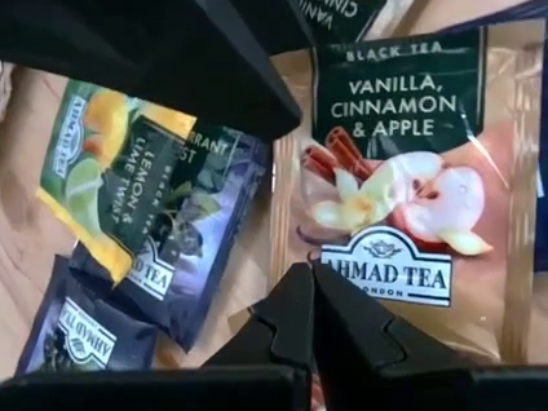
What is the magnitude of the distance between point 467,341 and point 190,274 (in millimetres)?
77

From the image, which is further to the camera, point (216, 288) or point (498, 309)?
point (216, 288)

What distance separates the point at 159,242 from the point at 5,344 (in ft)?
0.32

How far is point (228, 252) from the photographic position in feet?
0.41

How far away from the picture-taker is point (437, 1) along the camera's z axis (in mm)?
111

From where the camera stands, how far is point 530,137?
0.09 meters

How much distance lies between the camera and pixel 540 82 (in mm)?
94

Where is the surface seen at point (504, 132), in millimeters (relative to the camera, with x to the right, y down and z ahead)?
(52, -17, 94)

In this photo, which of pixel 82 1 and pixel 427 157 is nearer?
pixel 82 1

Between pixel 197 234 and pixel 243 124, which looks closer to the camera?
pixel 243 124

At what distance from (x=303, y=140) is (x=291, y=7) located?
0.04 meters

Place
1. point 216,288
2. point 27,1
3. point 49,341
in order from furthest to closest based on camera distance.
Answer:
point 49,341, point 216,288, point 27,1

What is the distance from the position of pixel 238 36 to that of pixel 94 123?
88 millimetres

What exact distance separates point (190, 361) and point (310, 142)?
0.256 ft

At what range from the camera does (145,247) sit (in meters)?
0.14

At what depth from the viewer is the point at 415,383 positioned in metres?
0.05

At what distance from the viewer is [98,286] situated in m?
0.15

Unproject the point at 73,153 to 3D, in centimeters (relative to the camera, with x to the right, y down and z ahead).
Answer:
(-7.5, -2.0, 15.8)

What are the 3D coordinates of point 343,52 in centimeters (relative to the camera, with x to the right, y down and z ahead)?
(1.8, -4.0, 11.1)

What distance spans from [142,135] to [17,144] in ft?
0.28

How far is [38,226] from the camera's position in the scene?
0.17 m

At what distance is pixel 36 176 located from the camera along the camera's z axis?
7.02 inches

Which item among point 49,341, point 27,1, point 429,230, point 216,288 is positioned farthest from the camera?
point 49,341
